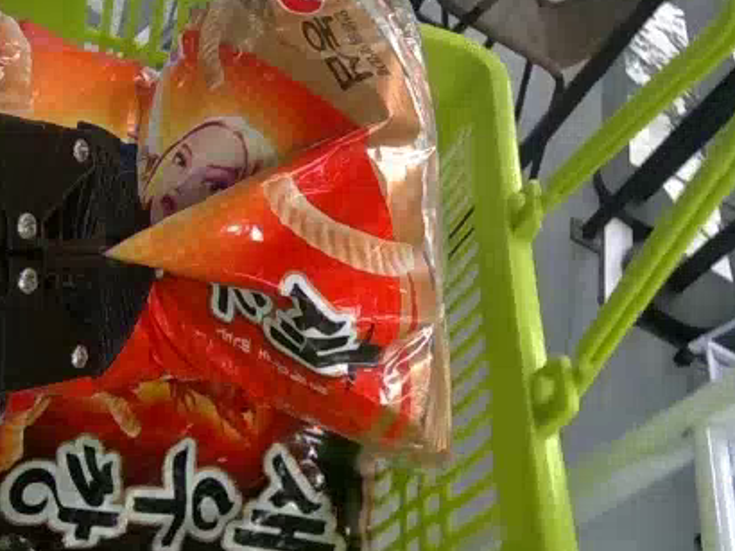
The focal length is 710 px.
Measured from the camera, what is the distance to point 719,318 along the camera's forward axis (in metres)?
1.95

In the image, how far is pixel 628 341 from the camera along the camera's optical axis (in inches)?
71.40

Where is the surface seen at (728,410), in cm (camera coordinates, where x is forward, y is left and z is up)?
(24.3, -12.5, -4.7)

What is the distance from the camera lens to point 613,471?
0.28 m

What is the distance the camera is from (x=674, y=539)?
157.5 centimetres

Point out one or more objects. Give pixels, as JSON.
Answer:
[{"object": "orange snack bag", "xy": [327, 253]}, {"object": "dark-and-red snack bag", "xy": [201, 530]}]

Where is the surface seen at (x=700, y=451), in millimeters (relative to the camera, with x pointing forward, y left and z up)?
(251, -119, -63)

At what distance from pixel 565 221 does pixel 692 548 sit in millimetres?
889

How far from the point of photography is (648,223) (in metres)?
2.09

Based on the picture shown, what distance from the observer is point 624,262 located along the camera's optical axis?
6.501ft

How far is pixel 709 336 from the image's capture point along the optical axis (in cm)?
179.8

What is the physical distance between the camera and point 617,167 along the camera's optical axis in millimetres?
2250
